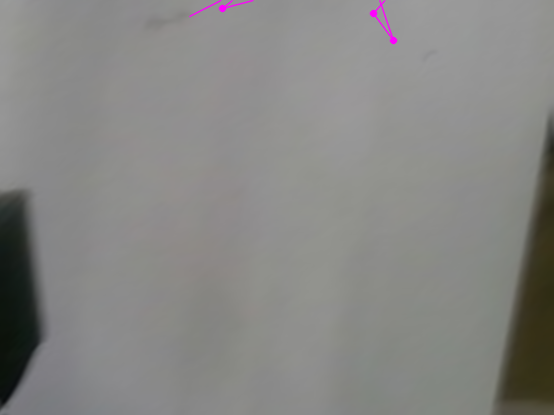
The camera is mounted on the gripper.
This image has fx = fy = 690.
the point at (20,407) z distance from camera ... 28.6cm
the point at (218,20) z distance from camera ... 26.5cm
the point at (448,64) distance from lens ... 27.3cm
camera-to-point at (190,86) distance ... 26.8cm
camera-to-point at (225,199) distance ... 27.6cm
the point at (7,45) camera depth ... 26.1cm
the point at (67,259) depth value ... 27.7cm
